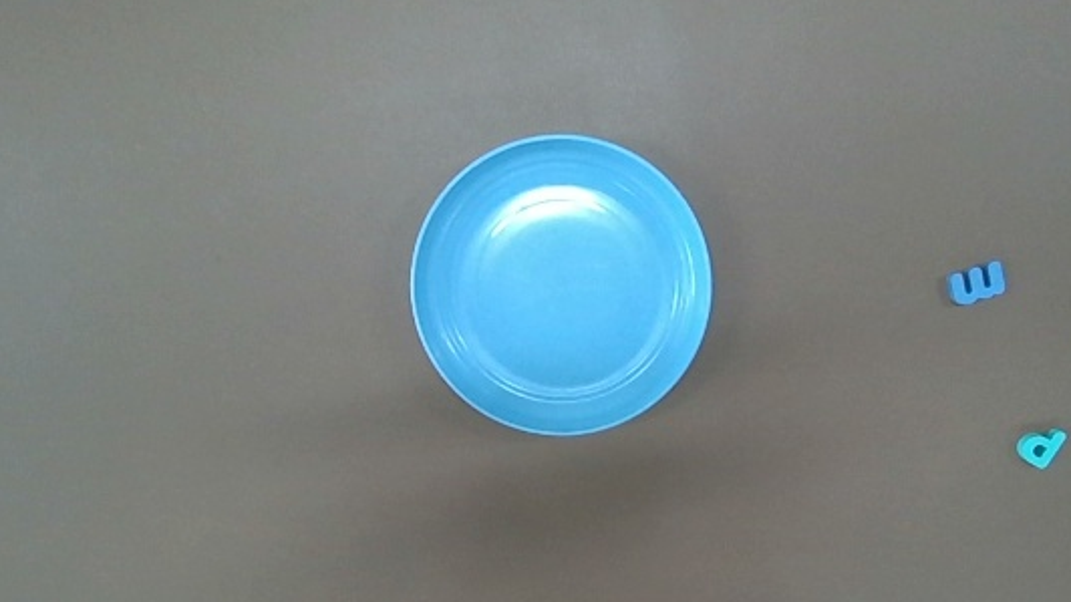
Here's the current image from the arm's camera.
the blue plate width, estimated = 0.196 m.
